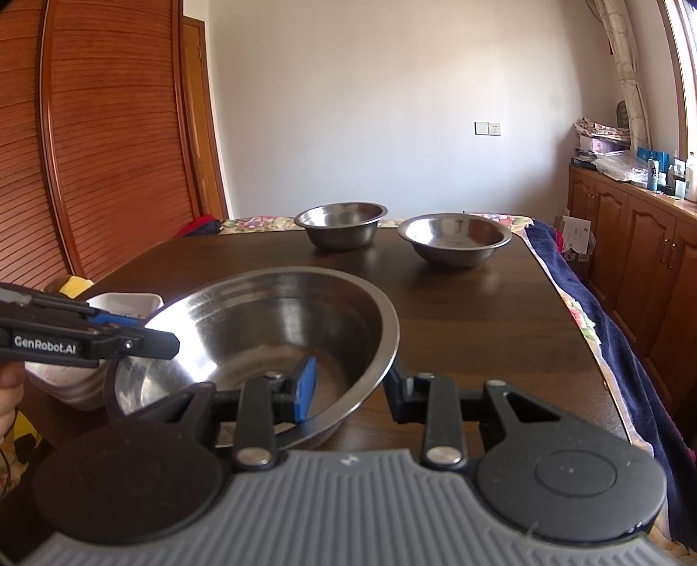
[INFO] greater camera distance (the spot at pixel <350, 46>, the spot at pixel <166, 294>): spot at pixel <350, 46>
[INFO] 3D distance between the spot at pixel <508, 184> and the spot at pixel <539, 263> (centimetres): 182
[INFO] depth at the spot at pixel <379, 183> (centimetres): 207
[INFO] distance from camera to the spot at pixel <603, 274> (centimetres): 132
